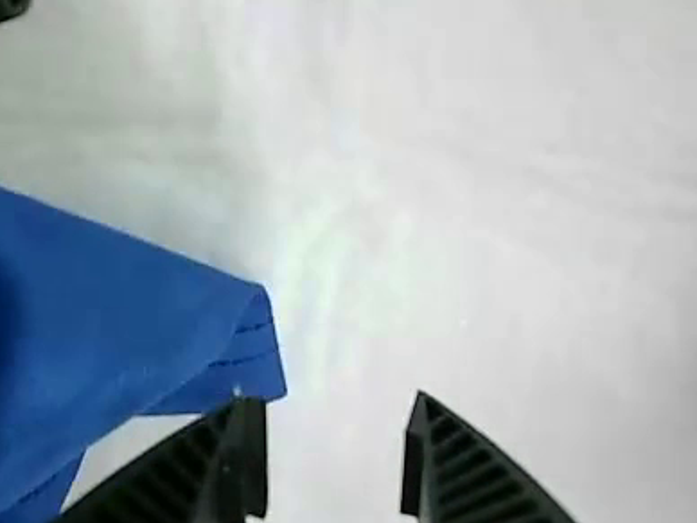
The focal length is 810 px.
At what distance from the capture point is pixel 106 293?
0.440 ft

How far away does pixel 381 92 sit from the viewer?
150 mm

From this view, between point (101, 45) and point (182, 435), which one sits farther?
point (101, 45)

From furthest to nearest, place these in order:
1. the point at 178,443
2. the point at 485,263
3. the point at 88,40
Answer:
the point at 485,263 > the point at 88,40 > the point at 178,443

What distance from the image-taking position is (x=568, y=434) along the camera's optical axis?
0.590 ft

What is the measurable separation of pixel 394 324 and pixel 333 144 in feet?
0.130

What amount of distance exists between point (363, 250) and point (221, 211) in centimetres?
2.9

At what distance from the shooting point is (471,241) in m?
0.162

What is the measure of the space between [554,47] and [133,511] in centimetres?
10.6

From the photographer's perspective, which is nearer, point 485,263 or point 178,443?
point 178,443

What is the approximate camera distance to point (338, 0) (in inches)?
5.63

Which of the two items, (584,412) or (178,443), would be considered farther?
(584,412)

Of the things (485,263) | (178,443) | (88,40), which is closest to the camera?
(178,443)

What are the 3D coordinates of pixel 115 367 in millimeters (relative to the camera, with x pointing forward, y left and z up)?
(135, 39, -18)

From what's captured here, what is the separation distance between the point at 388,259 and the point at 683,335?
64 millimetres

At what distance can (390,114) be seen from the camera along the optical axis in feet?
0.496

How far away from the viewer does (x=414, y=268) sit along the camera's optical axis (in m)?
0.163

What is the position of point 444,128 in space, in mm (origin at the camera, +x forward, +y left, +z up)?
(153, -18, 24)

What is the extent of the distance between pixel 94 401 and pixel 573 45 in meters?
0.104

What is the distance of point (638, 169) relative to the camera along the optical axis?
6.24 inches

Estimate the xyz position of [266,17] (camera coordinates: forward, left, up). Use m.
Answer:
(0.143, 0.014, 0.042)

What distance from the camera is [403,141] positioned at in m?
0.153
